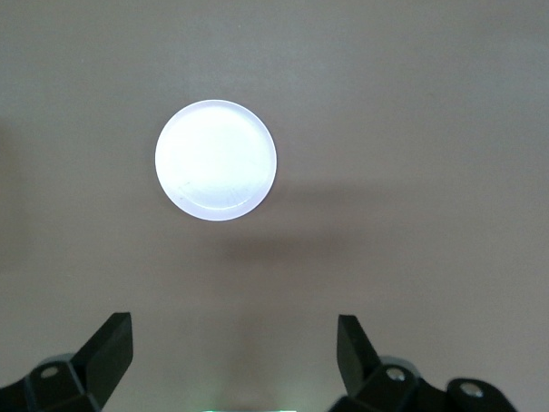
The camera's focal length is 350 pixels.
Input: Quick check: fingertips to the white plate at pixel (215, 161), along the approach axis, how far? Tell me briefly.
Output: 0.397 m along the approach axis.
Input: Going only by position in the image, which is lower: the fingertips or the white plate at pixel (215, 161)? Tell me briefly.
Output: In the image, the fingertips appear lower than the white plate at pixel (215, 161).
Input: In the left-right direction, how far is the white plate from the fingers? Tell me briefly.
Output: 0.056 m left.
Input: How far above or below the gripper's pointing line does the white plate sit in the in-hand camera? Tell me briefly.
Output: Nudge it 0.068 m up.
